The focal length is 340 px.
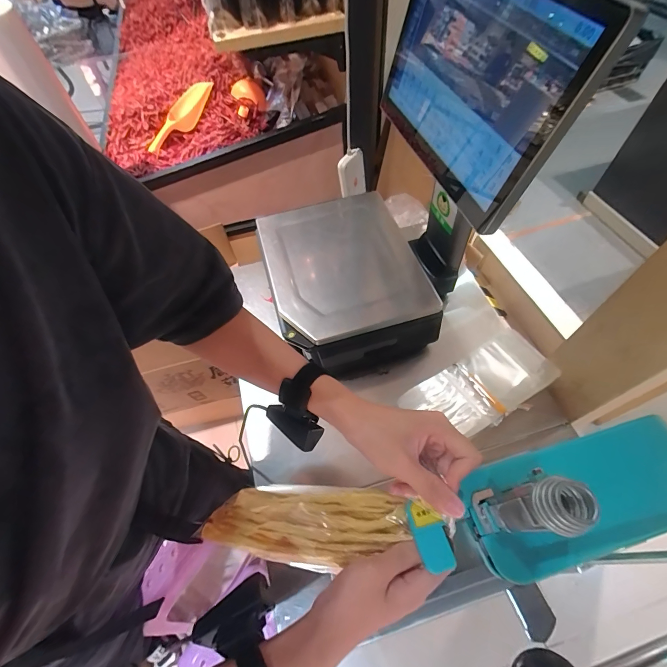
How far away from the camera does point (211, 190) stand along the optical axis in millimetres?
1085

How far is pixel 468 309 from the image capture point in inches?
33.17

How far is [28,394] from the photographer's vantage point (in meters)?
0.218

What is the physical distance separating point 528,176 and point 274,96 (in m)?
0.937

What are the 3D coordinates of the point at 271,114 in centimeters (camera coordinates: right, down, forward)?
(-18.6, -65.9, 102.7)

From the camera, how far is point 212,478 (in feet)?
2.289

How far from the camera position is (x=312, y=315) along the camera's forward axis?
0.636 meters

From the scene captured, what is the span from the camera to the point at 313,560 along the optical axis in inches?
15.13

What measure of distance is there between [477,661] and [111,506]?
48.94 inches

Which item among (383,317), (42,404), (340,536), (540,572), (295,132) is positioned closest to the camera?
(42,404)

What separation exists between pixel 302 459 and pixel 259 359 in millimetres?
356

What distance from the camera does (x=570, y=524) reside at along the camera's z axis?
177 millimetres

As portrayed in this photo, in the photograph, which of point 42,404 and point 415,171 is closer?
point 42,404

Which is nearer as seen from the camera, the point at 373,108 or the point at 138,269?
the point at 138,269

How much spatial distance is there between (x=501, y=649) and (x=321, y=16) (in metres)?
1.786

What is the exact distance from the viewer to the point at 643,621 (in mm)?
1087

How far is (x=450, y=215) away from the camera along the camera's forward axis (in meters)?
0.709

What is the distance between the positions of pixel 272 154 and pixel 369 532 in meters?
1.031

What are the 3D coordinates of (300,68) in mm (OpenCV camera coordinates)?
(-100, -795, 1022)

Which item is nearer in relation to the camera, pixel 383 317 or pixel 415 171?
pixel 383 317

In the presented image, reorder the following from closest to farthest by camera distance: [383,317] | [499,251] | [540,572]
[540,572], [383,317], [499,251]

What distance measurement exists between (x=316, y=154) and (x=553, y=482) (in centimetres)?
103.6

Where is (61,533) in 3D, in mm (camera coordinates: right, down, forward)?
(-228, 167, 286)
